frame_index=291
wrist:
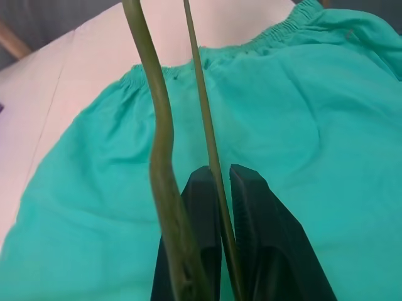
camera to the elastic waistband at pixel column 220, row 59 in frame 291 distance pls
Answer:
Looks like 24.2 cm.
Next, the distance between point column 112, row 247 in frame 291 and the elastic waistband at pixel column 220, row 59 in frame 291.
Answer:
19.2 cm or so.
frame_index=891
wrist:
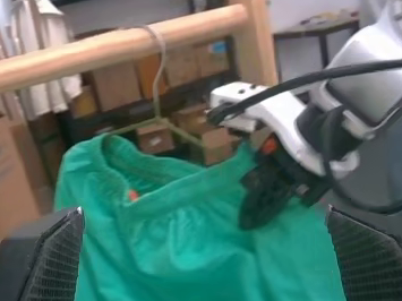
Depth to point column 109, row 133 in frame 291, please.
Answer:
Roughly 25.9 cm.
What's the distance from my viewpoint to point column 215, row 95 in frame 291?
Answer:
It's about 20.6 cm away.
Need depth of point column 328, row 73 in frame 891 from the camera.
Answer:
Looks like 29.0 cm.
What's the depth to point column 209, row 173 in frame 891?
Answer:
Maybe 36.9 cm.
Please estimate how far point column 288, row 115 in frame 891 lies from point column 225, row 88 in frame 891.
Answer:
Roughly 5.2 cm.
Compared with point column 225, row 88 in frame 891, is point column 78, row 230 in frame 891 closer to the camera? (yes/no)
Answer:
yes
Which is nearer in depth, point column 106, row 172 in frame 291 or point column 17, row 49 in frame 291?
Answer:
Point column 106, row 172 in frame 291, by the look of it.
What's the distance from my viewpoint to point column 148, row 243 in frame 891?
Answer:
Approximately 37.4 cm.
